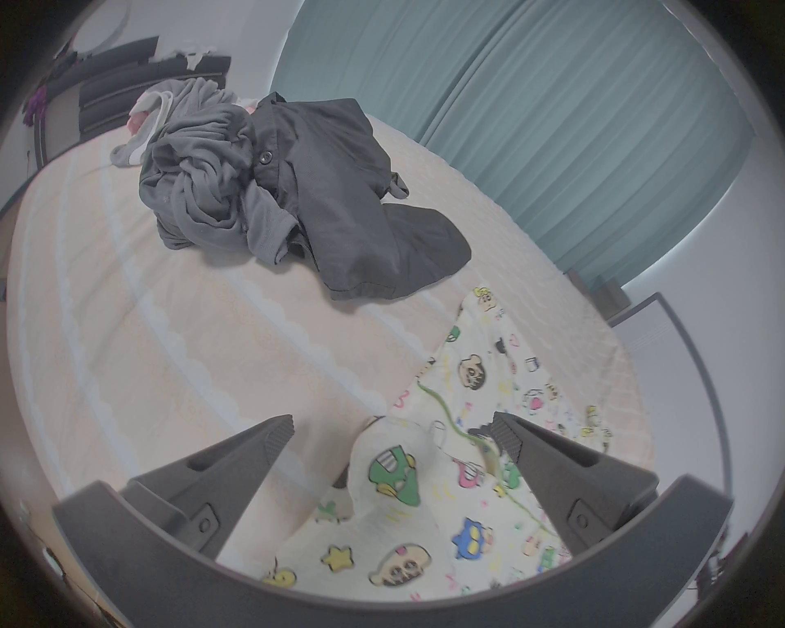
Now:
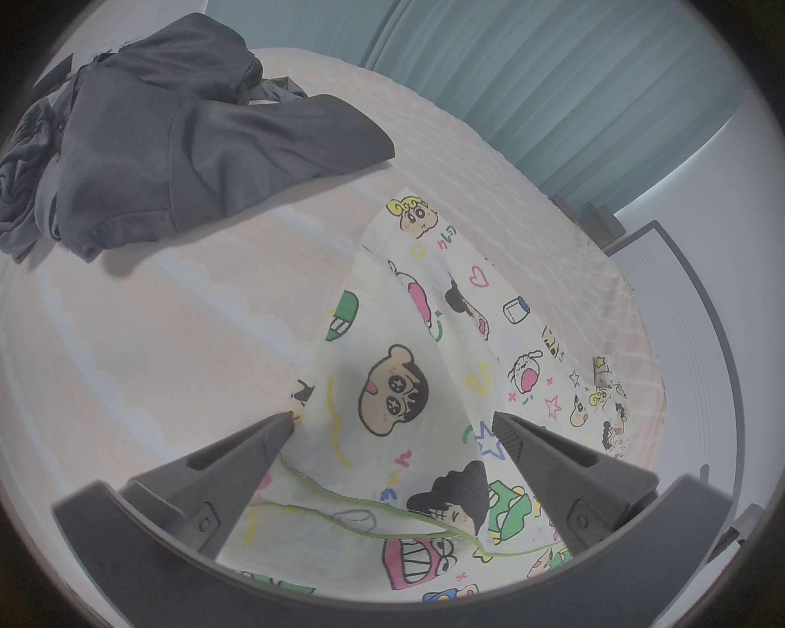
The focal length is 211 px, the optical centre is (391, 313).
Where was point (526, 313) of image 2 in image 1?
[538, 367]
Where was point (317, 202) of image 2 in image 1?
[438, 290]
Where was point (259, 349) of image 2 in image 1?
[431, 365]
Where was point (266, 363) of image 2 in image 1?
[435, 372]
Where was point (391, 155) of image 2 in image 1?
[469, 258]
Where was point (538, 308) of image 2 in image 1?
[546, 366]
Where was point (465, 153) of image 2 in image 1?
[503, 242]
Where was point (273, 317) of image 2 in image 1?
[434, 352]
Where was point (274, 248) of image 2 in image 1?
[427, 316]
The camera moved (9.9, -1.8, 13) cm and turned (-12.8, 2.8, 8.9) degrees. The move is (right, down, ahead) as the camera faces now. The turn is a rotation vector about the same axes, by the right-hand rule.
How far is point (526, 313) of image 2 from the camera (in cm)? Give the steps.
In image 1: (538, 367)
Lens distortion: too large to triangulate
Estimated depth ≈ 19.9 cm
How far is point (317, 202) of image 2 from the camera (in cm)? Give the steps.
In image 1: (438, 290)
Lens distortion: too large to triangulate
Estimated depth ≈ 14.8 cm
